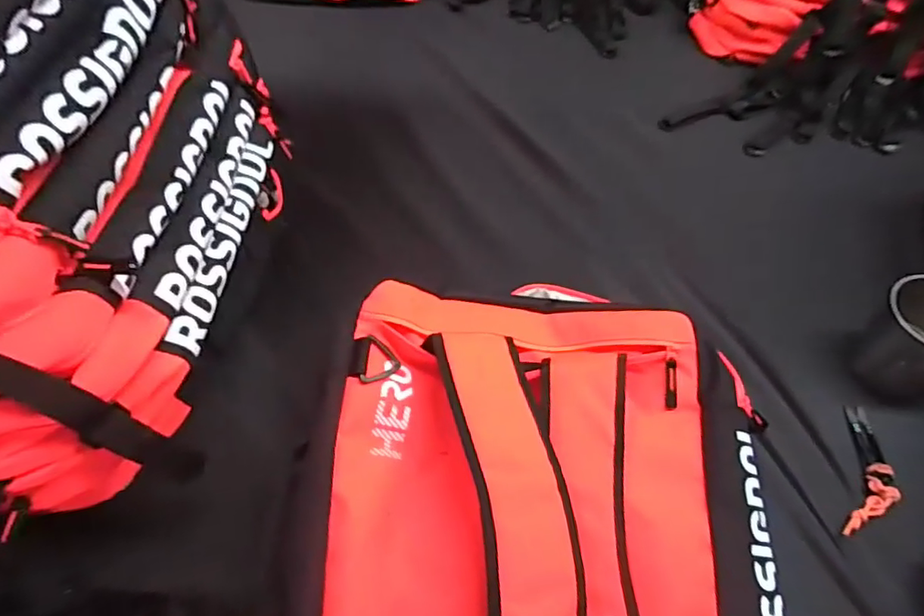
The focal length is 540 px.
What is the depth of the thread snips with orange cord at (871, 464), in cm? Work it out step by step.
Endpoints: (858, 407), (854, 535)
True span ≈ 12.7 cm
Span in pixels = √((858 − 854)² + (535 − 407)²) = 128 px
Depth = focal length × true span ÷ span in pixels = 540 × 12.7 ÷ 128 = 53.6 cm
